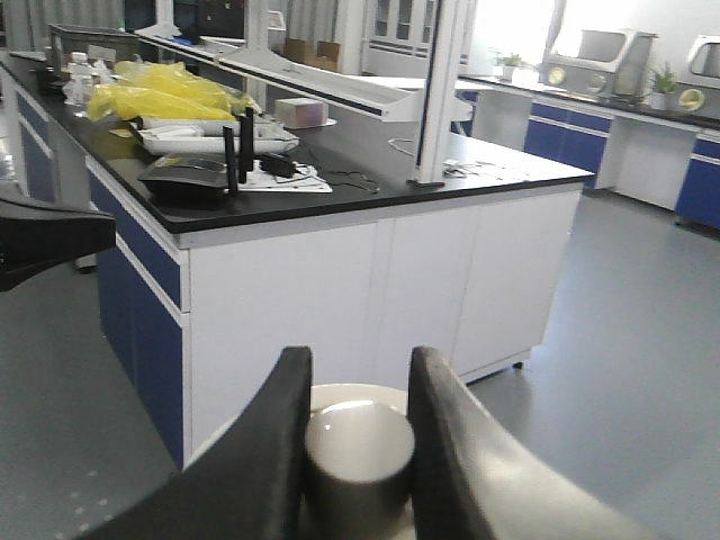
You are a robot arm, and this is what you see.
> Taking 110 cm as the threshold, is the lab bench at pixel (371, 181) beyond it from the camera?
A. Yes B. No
A
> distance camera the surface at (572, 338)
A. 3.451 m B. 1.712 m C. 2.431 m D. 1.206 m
C
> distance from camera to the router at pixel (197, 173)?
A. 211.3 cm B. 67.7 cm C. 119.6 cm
C
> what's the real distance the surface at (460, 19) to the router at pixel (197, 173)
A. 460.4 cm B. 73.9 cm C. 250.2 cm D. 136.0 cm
B
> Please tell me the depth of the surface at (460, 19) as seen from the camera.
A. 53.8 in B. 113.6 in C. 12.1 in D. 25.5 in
A
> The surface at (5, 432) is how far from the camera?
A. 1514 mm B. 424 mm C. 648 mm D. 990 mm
A
